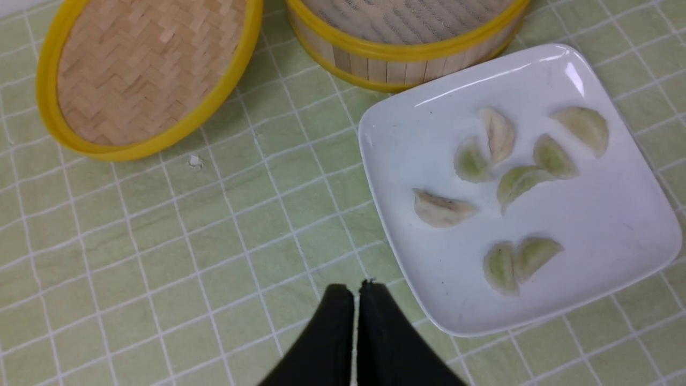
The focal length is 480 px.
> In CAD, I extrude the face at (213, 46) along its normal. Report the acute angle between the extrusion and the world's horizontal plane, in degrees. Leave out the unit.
59
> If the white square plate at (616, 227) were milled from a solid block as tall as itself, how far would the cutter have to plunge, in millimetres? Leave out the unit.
16
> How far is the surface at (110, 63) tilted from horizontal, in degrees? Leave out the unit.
6
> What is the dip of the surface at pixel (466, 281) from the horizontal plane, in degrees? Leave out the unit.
2
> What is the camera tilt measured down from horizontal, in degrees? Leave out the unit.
72
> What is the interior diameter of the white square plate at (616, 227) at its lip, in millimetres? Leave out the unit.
261
